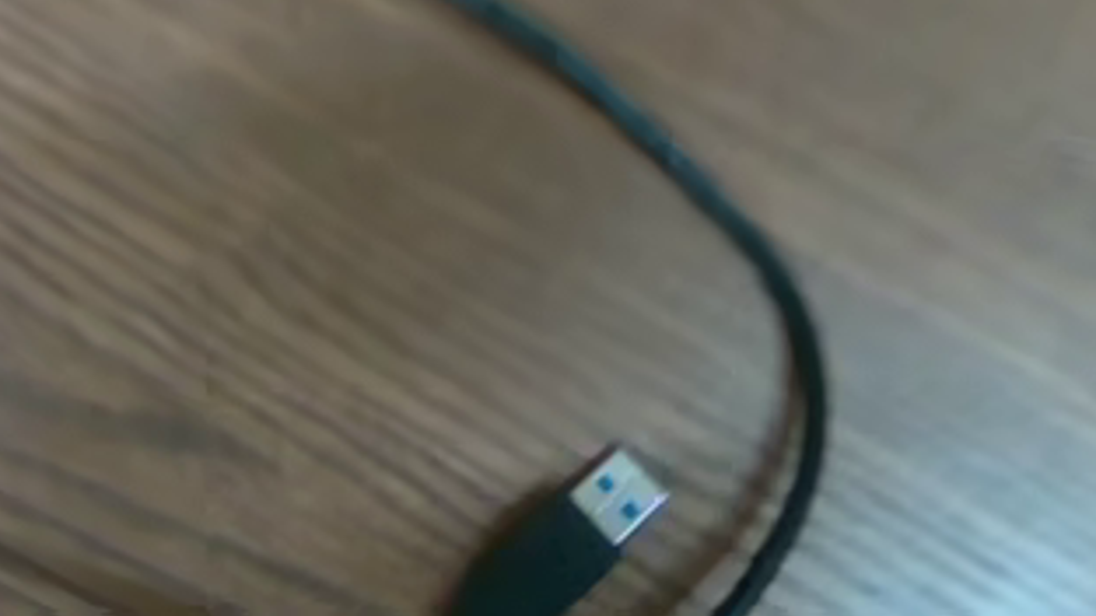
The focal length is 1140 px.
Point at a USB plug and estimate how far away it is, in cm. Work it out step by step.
Pixel: (558, 551)
Edges: (502, 538), (571, 608)
Size in the image = sqrt((571 - 502)^2 + (608 - 538)^2) = 98 px
True size: about 1.7 cm
Depth = focal length * true size / size in the image = 1140 * 1.7 / 98 = 19.8 cm
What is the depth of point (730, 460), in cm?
20.1
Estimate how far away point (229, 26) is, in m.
0.21
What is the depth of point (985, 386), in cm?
20.7
